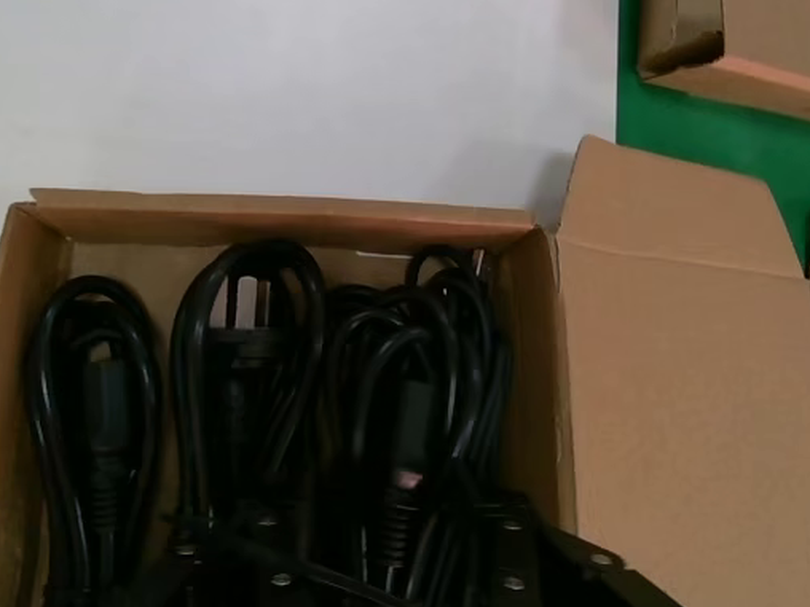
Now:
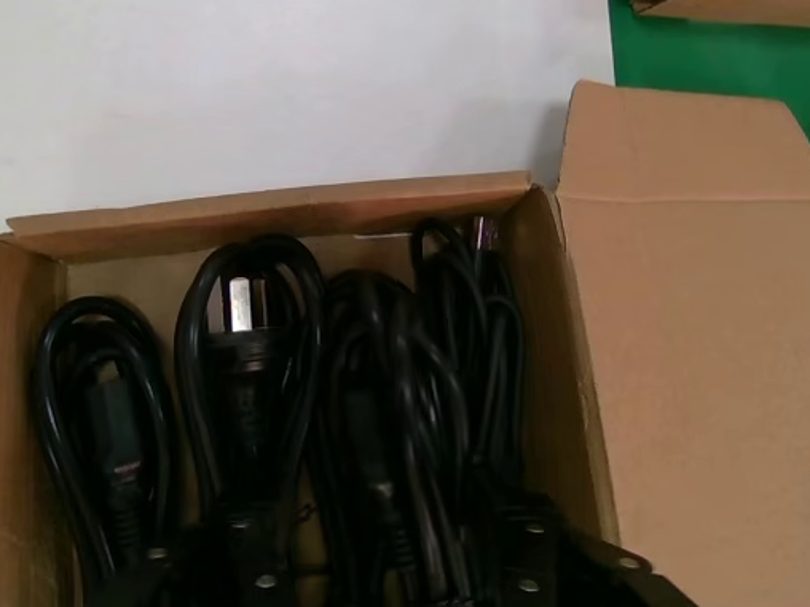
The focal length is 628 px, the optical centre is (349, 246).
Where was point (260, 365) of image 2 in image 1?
[258, 363]
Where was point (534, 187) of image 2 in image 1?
[536, 228]
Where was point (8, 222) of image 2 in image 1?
[32, 191]
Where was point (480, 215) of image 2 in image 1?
[482, 248]
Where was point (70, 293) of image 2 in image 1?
[74, 270]
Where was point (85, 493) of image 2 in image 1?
[67, 468]
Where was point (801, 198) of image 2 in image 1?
[771, 272]
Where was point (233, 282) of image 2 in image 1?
[241, 281]
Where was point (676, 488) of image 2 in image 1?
[634, 528]
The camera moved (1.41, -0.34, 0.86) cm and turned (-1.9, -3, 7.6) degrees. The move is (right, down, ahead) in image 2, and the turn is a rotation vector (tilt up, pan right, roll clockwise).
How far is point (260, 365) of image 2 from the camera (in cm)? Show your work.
Match in image 1: (258, 363)
Lens distortion: small
Without the rotation = (258, 363) rotated by (1.9, 3, -7.6) degrees = (306, 350)
Parallax in x = 306 − 260 = 46 px
Pixels from centre = 306 − 349 = -43 px
Depth = (focal length × move right − pixels from centre × move ahead) ÷ parallax = (628 × 1.41 − (-43) × 0.86) ÷ 46 = (885.48 − (-36.98)) ÷ 46 = 922.46 ÷ 46 = 20.1 cm
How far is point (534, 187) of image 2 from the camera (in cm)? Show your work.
Match in image 1: (536, 228)
Lens distortion: small
Without the rotation = (536, 228) rotated by (1.9, 3, -7.6) degrees = (567, 179)
Parallax in x = 567 − 534 = 33 px
Pixels from centre = 567 − 349 = 218 px
Depth = (focal length × move right − pixels from centre × move ahead) ÷ parallax = (628 × 1.41 − 218 × 0.86) ÷ 33 = (885.48 − 187.48) ÷ 33 = 698 ÷ 33 = 21.2 cm
